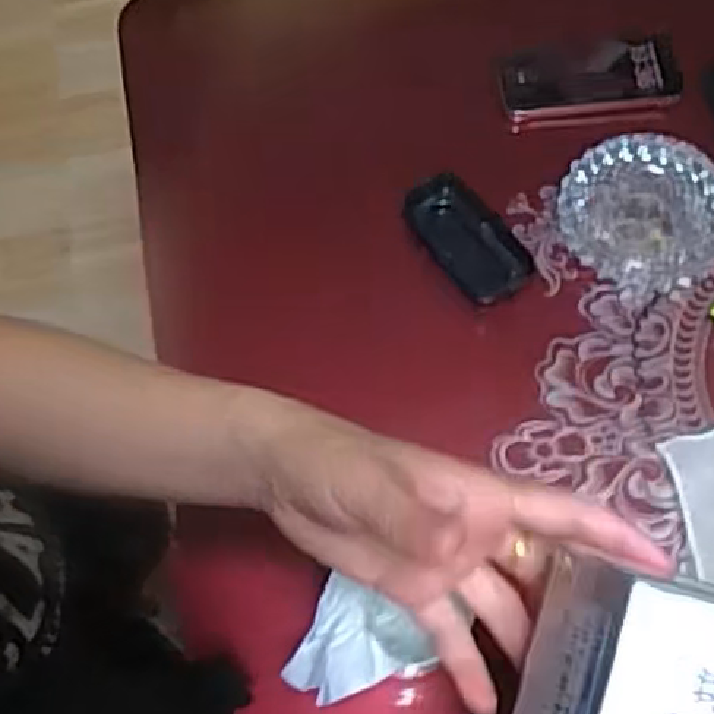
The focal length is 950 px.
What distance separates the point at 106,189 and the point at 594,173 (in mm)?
1183

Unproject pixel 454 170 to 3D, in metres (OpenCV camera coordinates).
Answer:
(0.076, -0.146, 0.746)

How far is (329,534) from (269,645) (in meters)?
0.298

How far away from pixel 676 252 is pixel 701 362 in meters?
0.086

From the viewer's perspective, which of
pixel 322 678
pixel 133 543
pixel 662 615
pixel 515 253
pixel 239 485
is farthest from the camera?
pixel 515 253

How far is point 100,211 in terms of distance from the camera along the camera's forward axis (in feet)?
5.582

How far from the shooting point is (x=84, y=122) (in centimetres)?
176.9

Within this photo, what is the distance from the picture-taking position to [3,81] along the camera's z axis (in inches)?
70.97

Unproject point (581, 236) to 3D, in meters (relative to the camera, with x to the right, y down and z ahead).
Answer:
(0.168, -0.090, 0.709)

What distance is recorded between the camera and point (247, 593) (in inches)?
24.75

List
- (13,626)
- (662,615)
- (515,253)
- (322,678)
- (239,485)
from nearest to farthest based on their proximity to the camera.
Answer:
1. (662,615)
2. (13,626)
3. (239,485)
4. (322,678)
5. (515,253)

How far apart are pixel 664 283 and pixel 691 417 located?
4.05 inches

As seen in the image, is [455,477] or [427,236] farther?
[427,236]

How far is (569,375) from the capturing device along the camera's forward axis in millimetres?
669

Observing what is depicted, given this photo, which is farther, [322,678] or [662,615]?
[322,678]

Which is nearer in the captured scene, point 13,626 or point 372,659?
point 13,626

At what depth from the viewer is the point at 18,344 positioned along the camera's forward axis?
16.99 inches

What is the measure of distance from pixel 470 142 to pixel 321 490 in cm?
49.8

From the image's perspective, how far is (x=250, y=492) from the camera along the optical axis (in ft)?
1.204

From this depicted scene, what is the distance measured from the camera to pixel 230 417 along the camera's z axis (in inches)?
14.66

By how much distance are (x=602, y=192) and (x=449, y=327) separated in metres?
0.157

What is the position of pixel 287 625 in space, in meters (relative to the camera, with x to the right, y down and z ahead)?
(-0.046, 0.177, 0.625)

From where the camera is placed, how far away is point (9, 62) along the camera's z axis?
71.38 inches
